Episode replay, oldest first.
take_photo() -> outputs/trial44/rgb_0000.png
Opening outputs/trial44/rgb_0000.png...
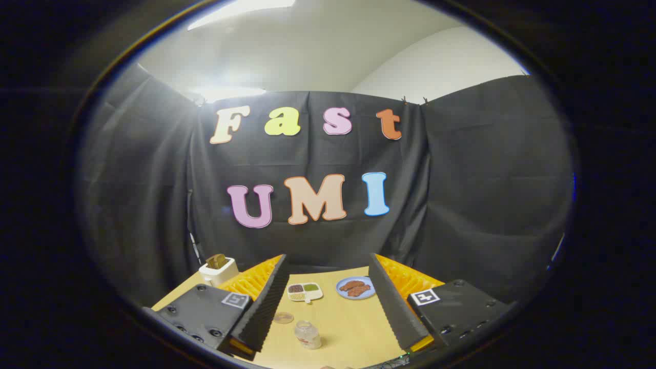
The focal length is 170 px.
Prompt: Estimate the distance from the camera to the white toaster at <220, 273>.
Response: 51.7 cm

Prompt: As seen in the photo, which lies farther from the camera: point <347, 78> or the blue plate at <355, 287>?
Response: point <347, 78>

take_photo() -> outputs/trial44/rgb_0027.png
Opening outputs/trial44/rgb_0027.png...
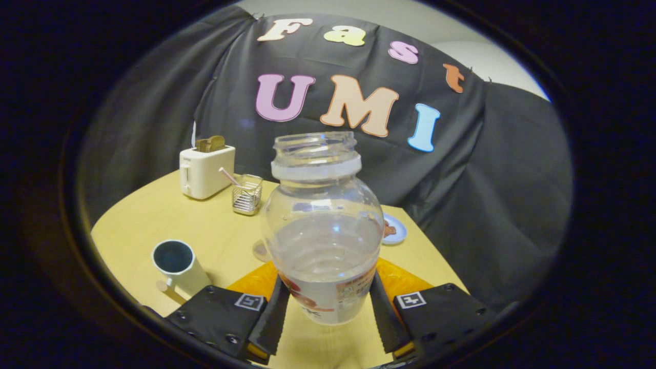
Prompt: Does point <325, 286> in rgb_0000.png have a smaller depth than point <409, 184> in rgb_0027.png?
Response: yes

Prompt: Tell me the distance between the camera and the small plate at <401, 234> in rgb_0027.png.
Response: 51.3 cm

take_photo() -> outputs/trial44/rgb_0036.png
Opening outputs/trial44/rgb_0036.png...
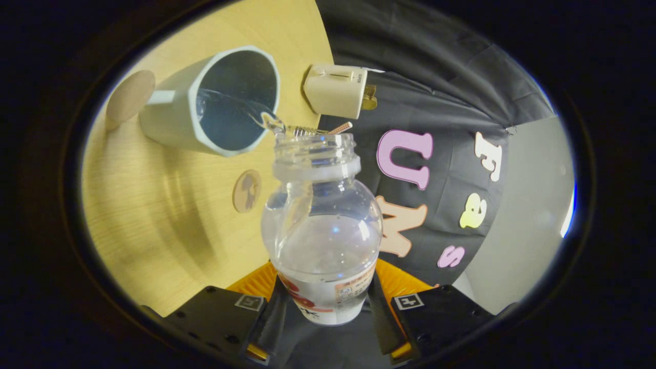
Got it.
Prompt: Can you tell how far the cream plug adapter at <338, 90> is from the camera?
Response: 34.6 cm

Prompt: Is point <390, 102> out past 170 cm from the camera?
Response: no

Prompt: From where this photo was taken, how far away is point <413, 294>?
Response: 6.8 cm

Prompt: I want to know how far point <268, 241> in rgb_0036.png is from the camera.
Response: 8.2 cm

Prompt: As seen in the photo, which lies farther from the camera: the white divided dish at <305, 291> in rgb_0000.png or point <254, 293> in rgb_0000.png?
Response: the white divided dish at <305, 291> in rgb_0000.png

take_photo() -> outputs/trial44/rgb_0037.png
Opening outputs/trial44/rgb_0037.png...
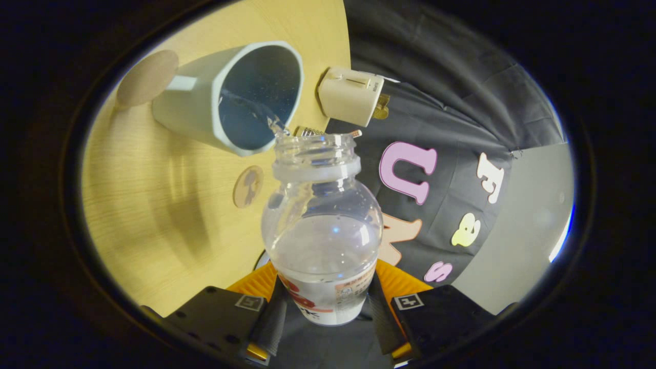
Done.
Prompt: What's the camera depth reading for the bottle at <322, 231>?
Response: 7.6 cm

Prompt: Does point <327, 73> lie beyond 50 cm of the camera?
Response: no

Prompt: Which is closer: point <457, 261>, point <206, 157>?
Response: point <206, 157>

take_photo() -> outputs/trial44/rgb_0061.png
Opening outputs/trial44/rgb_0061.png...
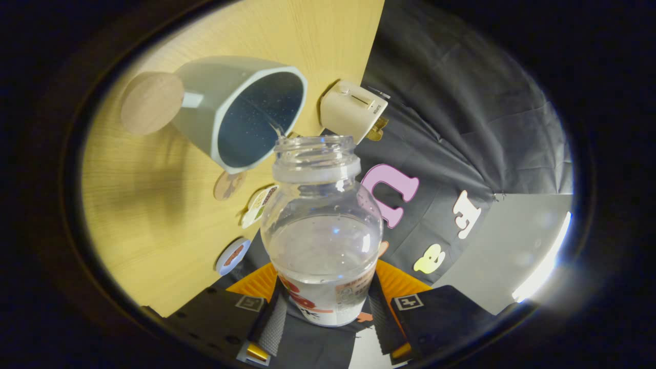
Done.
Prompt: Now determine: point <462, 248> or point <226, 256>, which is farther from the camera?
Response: point <462, 248>

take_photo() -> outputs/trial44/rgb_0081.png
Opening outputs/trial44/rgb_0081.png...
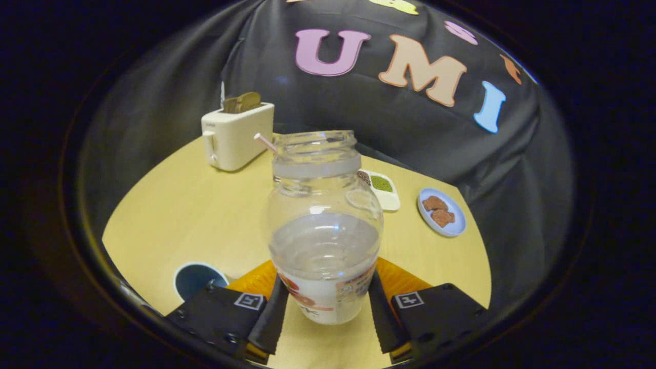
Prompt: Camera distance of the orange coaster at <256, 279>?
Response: 9.5 cm

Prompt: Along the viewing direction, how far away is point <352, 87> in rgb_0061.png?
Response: 36.6 cm

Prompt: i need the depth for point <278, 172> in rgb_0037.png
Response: 7.7 cm

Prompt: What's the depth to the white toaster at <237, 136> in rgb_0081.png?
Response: 33.1 cm

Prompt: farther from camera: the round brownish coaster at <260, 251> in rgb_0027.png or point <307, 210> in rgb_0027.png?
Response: the round brownish coaster at <260, 251> in rgb_0027.png

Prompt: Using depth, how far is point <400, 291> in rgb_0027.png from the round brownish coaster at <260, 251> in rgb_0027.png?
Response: 29.6 cm

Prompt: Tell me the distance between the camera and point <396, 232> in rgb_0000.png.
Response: 99.1 cm

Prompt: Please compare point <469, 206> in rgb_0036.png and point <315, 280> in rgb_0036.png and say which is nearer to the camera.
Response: point <315, 280> in rgb_0036.png

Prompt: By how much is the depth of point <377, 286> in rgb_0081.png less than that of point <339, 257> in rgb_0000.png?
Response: 89.0 cm

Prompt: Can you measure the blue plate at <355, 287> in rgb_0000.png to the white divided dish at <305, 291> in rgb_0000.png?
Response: 23.8 cm

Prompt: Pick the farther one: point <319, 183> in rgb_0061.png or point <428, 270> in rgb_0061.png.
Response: point <428, 270> in rgb_0061.png

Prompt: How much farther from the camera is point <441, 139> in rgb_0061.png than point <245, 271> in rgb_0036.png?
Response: 59.7 cm

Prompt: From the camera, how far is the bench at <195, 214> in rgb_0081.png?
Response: 26.9 cm

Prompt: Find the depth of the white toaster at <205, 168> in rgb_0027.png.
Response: 40.5 cm

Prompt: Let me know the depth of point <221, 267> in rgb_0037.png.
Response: 21.8 cm

